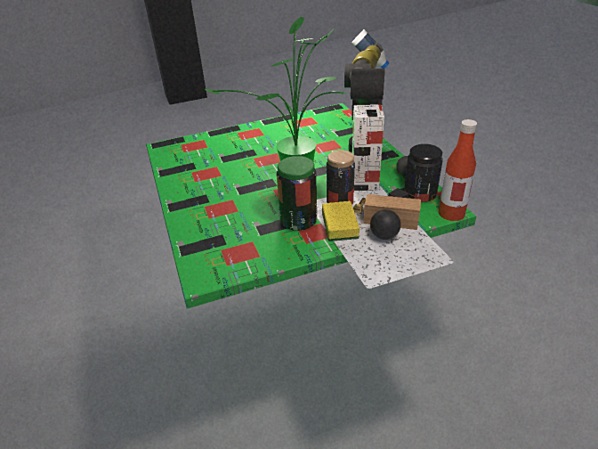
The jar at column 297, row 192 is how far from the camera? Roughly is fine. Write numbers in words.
One hundred two centimetres.
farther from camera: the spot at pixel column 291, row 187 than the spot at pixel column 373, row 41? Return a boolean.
False
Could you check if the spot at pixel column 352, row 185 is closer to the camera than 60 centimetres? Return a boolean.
False
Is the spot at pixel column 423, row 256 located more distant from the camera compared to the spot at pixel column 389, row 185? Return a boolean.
False
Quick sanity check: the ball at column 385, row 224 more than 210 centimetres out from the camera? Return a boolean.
False
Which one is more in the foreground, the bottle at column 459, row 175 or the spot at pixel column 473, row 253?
The bottle at column 459, row 175.
